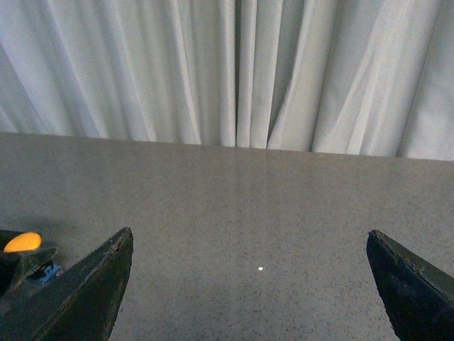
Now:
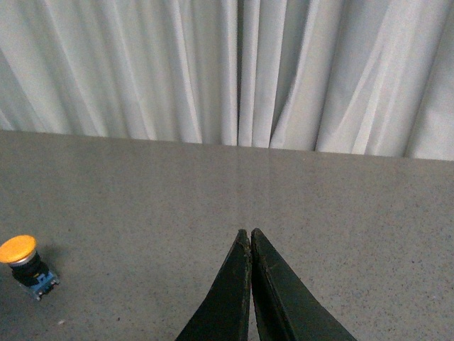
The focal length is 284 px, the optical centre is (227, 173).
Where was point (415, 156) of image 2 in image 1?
[407, 156]
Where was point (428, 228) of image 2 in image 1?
[418, 224]
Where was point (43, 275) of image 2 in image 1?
[49, 268]
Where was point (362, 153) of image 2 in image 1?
[357, 153]
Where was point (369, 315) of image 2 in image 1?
[360, 305]
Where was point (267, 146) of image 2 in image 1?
[264, 147]
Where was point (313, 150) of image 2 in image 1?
[309, 151]
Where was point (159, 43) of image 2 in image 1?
[159, 47]
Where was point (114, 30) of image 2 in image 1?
[116, 34]
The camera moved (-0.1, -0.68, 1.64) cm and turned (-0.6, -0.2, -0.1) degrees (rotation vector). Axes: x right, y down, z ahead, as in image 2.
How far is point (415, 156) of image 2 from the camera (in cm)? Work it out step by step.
Same point in image 1: (407, 156)
Lens distortion: small
With the camera's turn undone = (407, 156) rotated by (0.6, 0.2, 0.1) degrees = (409, 153)
Parallax in x = 409 - 415 = -6 px, too small to triangulate
Depth by eye ≈ 58.6 cm
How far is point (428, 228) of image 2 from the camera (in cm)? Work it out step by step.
Same point in image 1: (418, 224)
Lens distortion: small
With the camera's turn undone = (418, 224) rotated by (0.6, 0.2, 0.1) degrees = (419, 221)
Parallax in x = 419 - 428 = -9 px, too small to triangulate
Depth by eye ≈ 41.6 cm
